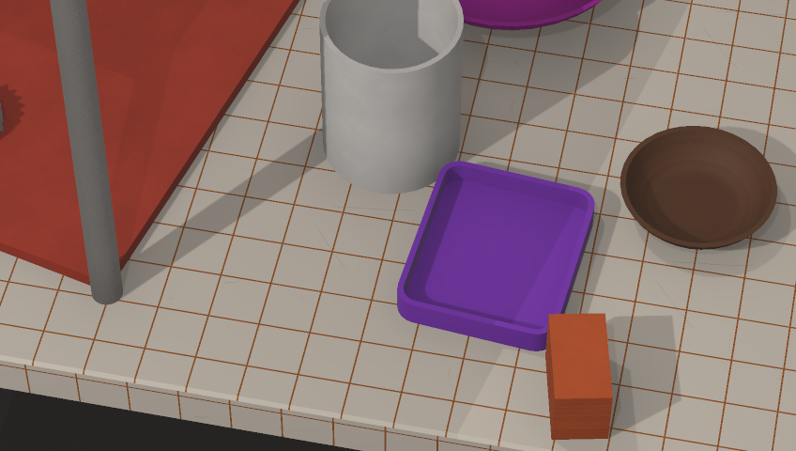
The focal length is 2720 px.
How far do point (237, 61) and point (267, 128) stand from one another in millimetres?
47

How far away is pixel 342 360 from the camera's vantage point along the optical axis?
142.0 cm

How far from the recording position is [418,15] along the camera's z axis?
58.23 inches

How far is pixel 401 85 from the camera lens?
4.656 feet

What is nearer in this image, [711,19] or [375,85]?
[375,85]

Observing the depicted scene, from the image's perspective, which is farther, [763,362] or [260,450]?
[260,450]

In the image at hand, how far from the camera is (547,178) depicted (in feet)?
4.910

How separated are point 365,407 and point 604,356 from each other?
12.7 centimetres

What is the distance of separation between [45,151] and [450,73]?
0.233 m

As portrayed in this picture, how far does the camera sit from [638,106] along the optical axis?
1.529 meters

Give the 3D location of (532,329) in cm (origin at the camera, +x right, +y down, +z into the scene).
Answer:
(7.0, 5.4, 141.4)

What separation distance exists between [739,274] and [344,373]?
221 millimetres

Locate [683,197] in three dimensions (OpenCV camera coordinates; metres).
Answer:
(0.156, -0.015, 1.483)

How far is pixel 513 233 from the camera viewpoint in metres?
1.469

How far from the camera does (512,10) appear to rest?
1.568 metres

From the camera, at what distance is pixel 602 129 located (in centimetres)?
151.8

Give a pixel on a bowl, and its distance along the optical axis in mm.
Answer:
(698, 187), 1487 mm

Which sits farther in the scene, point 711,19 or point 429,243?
point 711,19
